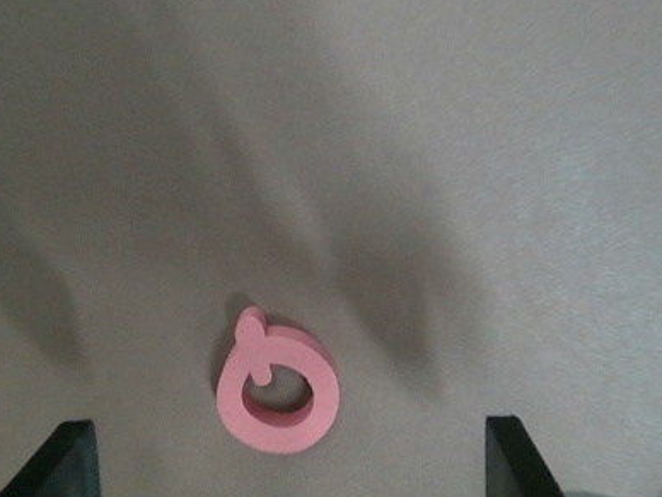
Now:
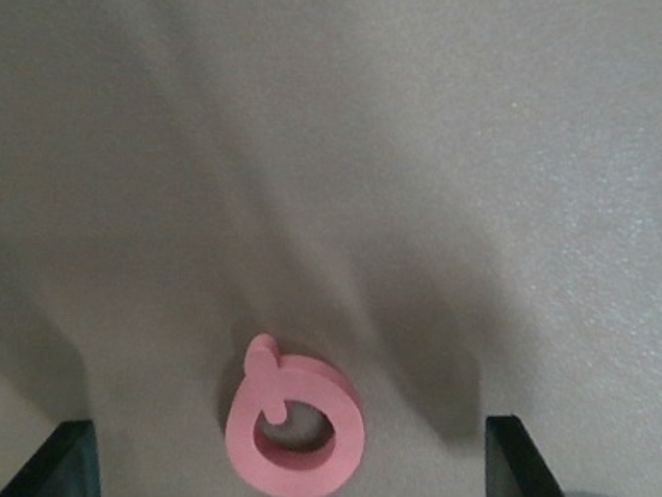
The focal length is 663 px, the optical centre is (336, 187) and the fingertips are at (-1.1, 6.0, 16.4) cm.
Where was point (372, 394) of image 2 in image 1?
[347, 360]
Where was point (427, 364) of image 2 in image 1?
[396, 335]
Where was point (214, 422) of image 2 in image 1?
[206, 384]
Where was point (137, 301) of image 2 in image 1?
[139, 274]
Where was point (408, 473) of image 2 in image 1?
[377, 432]
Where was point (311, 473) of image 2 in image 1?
[291, 430]
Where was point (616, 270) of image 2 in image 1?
[562, 257]
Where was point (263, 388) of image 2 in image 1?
[251, 354]
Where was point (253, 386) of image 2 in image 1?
[242, 352]
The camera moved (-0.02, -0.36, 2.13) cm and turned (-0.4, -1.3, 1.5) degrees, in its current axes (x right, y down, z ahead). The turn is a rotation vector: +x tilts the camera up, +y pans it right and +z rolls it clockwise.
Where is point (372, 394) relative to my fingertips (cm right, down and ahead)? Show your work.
Same point in image 1: (347, 360)
Lens distortion: small
Without the rotation = (347, 360) rotated by (0.4, 1.3, -1.5) degrees = (366, 355)
Shift in y = 355 - 394 = -39 px
Pixels from centre = 355 - 187 = 168 px
Depth = (focal length * move down - pixels from centre * move ahead) / shift = (663 * (-0.36) - 168 * 2.13) / (-39) = (-238.68 - 357.84) / (-39) = -596.52 / (-39) = 15.3 cm
Right of the camera = (x - centre x) * depth / focal length = (372 - 336) * 15.3 / 663 = 0.8 cm
Down from the camera = (y - centre y) * depth / focal length = (394 - 187) * 15.3 / 663 = 4.8 cm
Offset = (right, down, depth) - fingertips = (0.8, 4.8, 15.3) - (-1.1, 6.0, 16.4) = (1.9, -1.2, -1.1) cm
Between the fingers? maybe
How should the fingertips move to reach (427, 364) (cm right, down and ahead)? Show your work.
Same point in image 1: (396, 335)
Lens distortion: small
Without the rotation = (396, 335) rotated by (0.4, 1.3, -1.5) degrees = (415, 329)
Shift in y = 329 - 364 = -35 px
Pixels from centre = 329 - 187 = 142 px
Depth = (focal length * move down - pixels from centre * move ahead) / shift = (663 * (-0.36) - 142 * 2.13) / (-35) = (-238.68 - 302.46) / (-35) = -541.14 / (-35) = 15.5 cm
Right of the camera = (x - centre x) * depth / focal length = (427 - 336) * 15.5 / 663 = 2.1 cm
Down from the camera = (y - centre y) * depth / focal length = (364 - 187) * 15.5 / 663 = 4.1 cm
Offset = (right, down, depth) - fingertips = (2.1, 4.1, 15.5) - (-1.1, 6.0, 16.4) = (3.2, -1.9, -0.9) cm
Between the fingers? no
